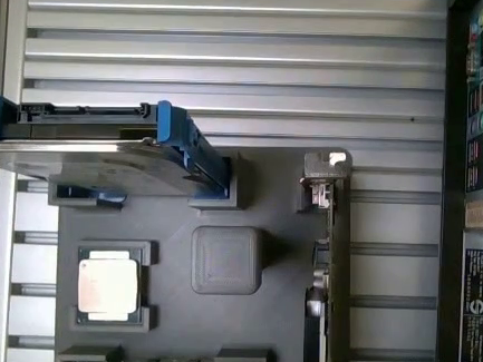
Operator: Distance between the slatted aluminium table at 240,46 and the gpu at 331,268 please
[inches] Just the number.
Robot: 7.5
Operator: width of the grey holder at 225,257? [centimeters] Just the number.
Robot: 2.9
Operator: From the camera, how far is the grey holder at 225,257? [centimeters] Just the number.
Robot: 18.0
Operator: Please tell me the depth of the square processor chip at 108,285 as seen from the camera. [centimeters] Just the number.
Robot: 30.2
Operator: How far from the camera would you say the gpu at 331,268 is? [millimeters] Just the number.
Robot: 248
